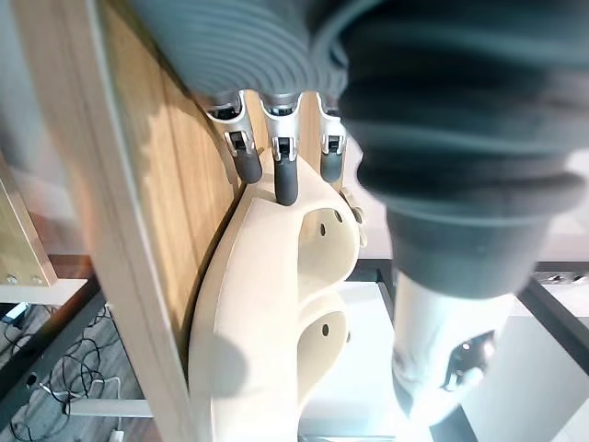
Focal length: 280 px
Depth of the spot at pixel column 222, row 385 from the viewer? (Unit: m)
Depth: 0.075 m.

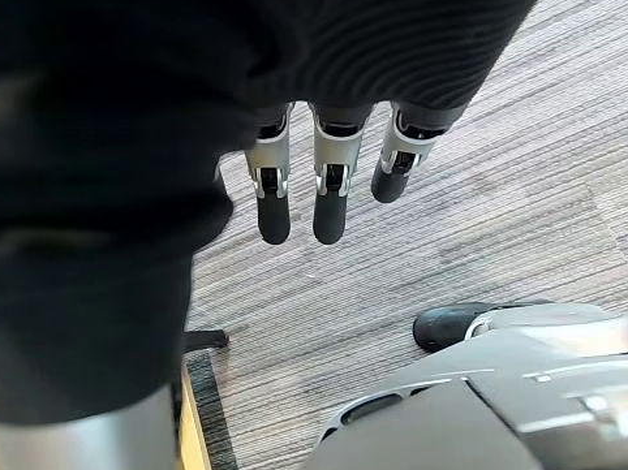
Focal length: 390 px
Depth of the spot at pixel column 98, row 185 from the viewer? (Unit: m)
Depth: 0.044 m.

